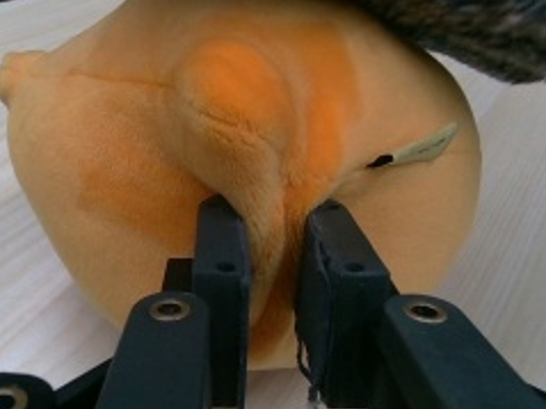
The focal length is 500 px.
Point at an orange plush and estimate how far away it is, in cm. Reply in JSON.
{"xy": [238, 90], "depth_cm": 8.4}
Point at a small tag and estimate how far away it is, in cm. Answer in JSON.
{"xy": [426, 147], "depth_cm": 10.1}
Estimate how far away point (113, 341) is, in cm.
17.9
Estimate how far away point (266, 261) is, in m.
0.093
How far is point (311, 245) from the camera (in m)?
0.086
